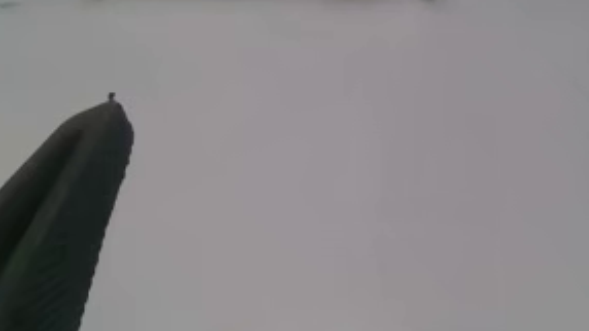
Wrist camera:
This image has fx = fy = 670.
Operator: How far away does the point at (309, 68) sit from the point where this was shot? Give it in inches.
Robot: 16.1
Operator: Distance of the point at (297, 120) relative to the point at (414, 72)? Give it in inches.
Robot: 3.2
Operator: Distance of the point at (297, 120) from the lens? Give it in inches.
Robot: 14.8
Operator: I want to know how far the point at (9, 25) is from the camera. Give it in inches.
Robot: 17.9
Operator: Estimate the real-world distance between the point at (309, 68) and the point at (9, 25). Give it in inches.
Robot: 8.2
